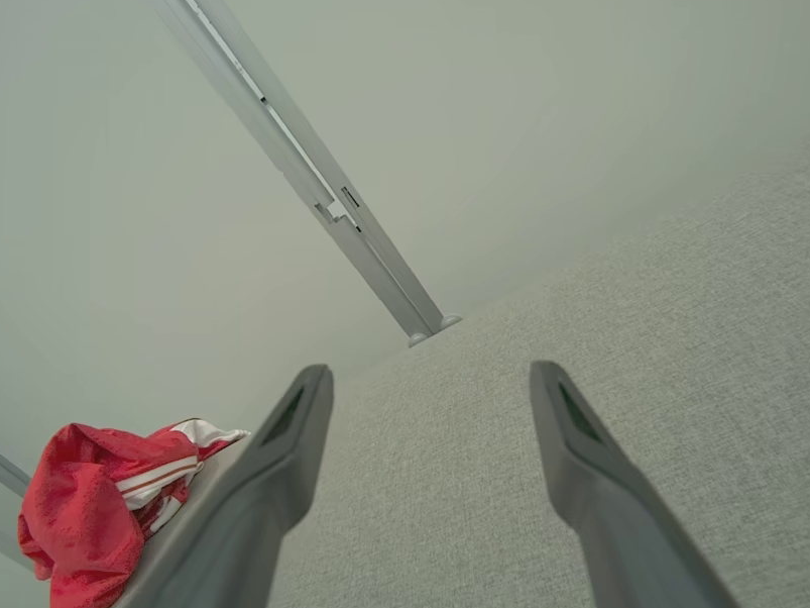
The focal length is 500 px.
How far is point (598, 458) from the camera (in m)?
0.08
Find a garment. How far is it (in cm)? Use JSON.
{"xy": [105, 495], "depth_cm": 46.2}
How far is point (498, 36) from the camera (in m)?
0.61
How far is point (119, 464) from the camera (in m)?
0.49
